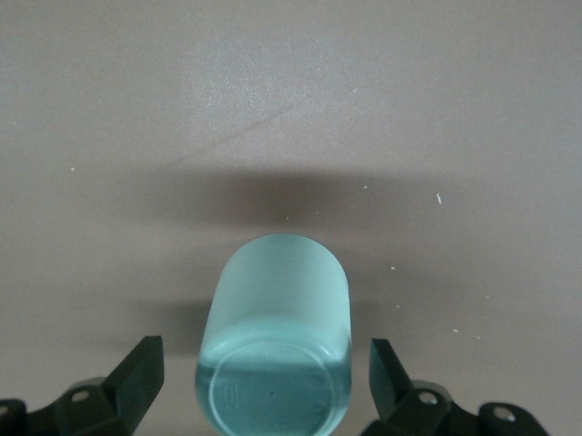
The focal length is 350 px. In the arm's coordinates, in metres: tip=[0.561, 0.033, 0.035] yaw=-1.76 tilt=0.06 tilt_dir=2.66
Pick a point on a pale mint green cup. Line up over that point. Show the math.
Pale mint green cup: at (274, 371)
Spot straight below the gripper: (270, 347)
Offset right in the image ~ 0.005 m
Offset up in the image ~ 0.015 m (as if seen from straight overhead; perspective puts the point's pixel below the landing spot)
Image right, in the arm's axes = (cos(yaw), sin(yaw)) = (cos(-1.76), sin(-1.76)) = (-0.188, -0.982)
Image up, in the arm's axes = (-sin(yaw), cos(yaw)) = (0.982, -0.188)
Move = offset right * image right + offset up * image up = 0.005 * (-0.188, -0.982) + 0.015 * (0.982, -0.188) = (0.014, -0.008) m
Goal = tip + move = (0.561, 0.033) + (0.014, -0.008) = (0.575, 0.025) m
Length of the move = sqrt(0.014**2 + (-0.008)**2) = 0.016 m
Lined up already (within 0.02 m)? 0.016 < 0.02, so yes
